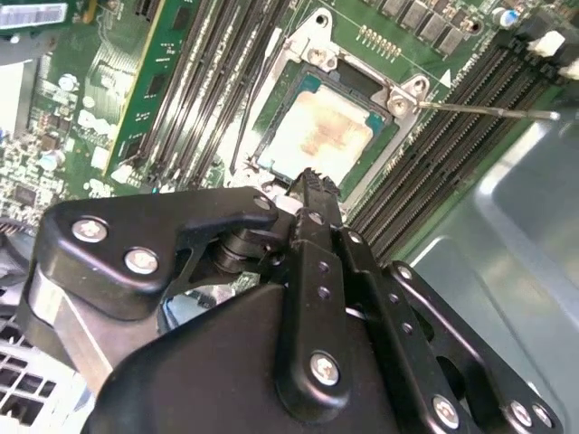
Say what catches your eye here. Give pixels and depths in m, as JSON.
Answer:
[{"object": "cpu", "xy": [322, 134], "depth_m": 0.176}]

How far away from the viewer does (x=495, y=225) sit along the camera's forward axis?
0.592ft

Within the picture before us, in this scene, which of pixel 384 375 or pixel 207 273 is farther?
pixel 207 273

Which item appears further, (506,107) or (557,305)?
(506,107)

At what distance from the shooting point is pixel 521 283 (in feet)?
0.503

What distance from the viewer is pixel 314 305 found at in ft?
0.251

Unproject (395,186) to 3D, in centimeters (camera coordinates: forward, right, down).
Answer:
(20.1, 6.0, -1.6)

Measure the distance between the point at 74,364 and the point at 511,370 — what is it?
10.4 cm

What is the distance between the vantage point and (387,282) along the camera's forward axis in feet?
0.335

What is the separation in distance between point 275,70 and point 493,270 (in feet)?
0.459

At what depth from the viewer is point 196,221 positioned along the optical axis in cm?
9.0

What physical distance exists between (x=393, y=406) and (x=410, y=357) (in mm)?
10

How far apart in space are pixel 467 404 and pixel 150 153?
0.567 feet

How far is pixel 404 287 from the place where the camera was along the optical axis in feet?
0.362

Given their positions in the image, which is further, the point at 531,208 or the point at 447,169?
the point at 447,169

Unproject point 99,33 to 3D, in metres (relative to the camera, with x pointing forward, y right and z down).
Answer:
(0.161, -0.085, -0.083)

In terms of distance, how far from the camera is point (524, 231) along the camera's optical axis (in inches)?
6.48

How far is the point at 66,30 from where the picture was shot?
0.526 feet
